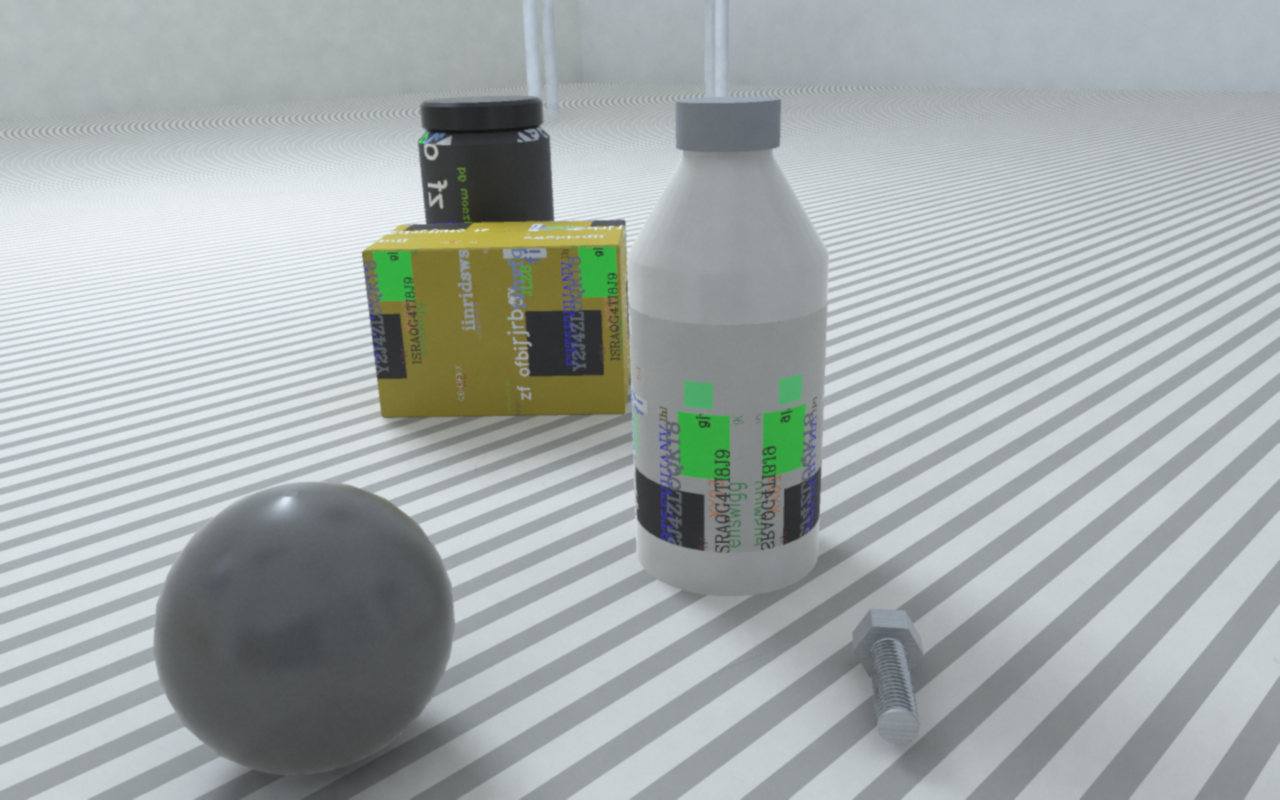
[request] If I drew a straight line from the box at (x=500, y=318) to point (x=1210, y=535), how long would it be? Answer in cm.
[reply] The actual distance between the box at (x=500, y=318) and point (x=1210, y=535) is close to 28.6 cm.
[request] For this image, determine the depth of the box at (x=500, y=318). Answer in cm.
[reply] The z-distance from the camera to the box at (x=500, y=318) is 44.4 cm.
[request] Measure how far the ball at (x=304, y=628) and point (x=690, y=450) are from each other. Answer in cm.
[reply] The straight-line distance between the ball at (x=304, y=628) and point (x=690, y=450) is 12.6 cm.
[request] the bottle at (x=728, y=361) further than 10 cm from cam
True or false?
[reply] True.
